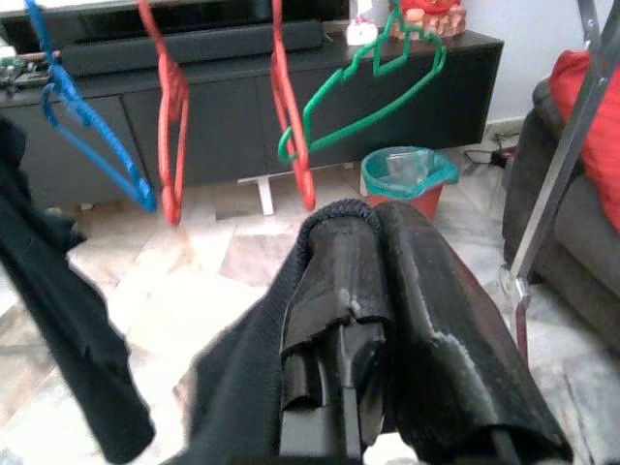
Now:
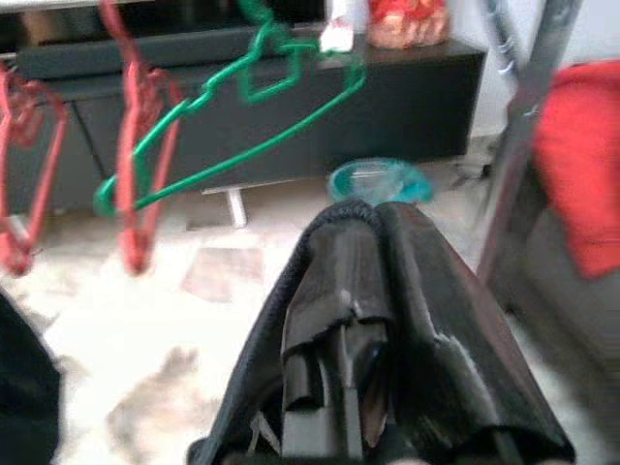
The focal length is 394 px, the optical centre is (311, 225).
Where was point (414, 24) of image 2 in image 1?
[434, 17]
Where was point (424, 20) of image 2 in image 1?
[444, 14]
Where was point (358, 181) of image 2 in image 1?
[392, 163]
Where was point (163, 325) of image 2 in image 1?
[208, 307]
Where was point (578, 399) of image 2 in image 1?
[607, 353]
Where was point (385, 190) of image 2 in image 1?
[414, 173]
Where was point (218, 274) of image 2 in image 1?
[254, 259]
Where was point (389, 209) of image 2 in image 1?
on the gripper
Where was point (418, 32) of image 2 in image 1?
[439, 24]
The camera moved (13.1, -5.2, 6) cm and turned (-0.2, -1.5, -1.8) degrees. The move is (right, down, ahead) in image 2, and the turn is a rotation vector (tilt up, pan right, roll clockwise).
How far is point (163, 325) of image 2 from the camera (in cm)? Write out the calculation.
In image 1: (208, 307)
Lens distortion: small
Without the rotation = (208, 307) rotated by (0.2, 1.5, 1.8) degrees = (217, 302)
Shift in x = 217 - 163 = 54 px
Pixels from centre = 217 - 311 = -94 px
Depth = (focal length * move right - pixels from centre * move ahead) / shift = (394 * 13.1 - (-94) * 6) / 54 = (5161.4 - (-564)) / 54 = 5725.4 / 54 = 106.0 cm
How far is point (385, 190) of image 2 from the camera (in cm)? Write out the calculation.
In image 1: (414, 173)
Lens distortion: small
Without the rotation = (414, 173) rotated by (0.2, 1.5, 1.8) degrees = (427, 175)
Shift in x = 427 - 385 = 42 px
Pixels from centre = 427 - 311 = 116 px
Depth = (focal length * move right - pixels from centre * move ahead) / shift = (394 * 13.1 - 116 * 6) / 42 = (5161.4 - 696) / 42 = 4465.4 / 42 = 106.3 cm
